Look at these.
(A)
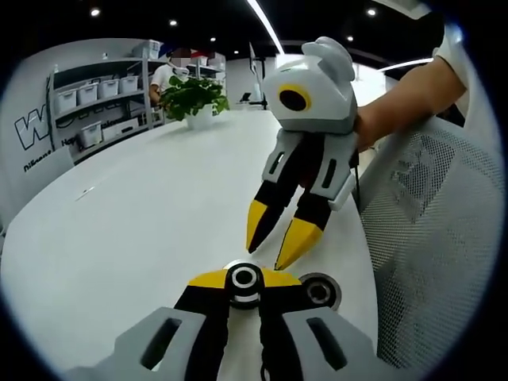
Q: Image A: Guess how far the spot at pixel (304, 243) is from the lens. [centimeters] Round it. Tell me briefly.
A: Maybe 12 centimetres.
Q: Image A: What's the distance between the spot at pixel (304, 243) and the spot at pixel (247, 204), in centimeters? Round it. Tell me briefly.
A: Somewhere around 13 centimetres.
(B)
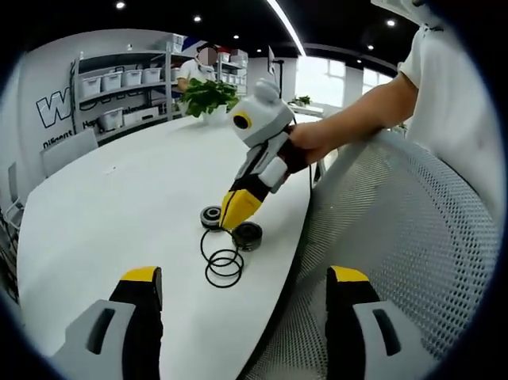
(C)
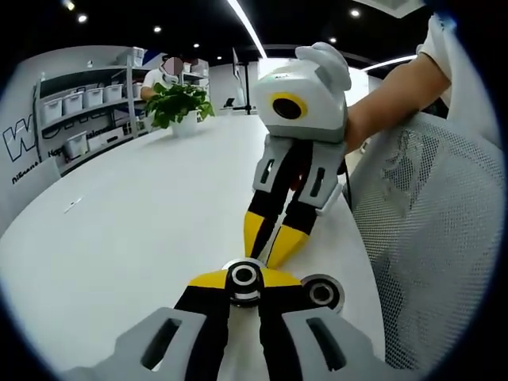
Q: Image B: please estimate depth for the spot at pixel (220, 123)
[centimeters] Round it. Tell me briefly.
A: Maybe 93 centimetres.
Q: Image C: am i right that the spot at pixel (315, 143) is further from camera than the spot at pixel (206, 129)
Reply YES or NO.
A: NO
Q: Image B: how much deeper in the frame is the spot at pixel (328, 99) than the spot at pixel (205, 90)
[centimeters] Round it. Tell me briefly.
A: My estimate is 364 centimetres.
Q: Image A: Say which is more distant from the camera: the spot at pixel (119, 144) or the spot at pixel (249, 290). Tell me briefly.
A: The spot at pixel (119, 144) is more distant.
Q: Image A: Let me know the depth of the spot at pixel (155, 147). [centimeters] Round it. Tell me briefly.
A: I'd estimate 55 centimetres.
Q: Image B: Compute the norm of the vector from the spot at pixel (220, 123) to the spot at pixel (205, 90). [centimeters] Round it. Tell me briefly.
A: Roughly 23 centimetres in a straight line.
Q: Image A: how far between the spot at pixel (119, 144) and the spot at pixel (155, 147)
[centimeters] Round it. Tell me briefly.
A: Roughly 52 centimetres in a straight line.
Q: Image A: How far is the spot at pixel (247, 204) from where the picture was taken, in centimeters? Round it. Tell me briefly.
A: 24 centimetres from the camera.
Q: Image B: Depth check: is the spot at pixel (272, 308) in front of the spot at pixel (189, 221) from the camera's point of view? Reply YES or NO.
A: YES
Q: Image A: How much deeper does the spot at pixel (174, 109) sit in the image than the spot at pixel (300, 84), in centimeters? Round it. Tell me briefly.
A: The gap is 59 centimetres.
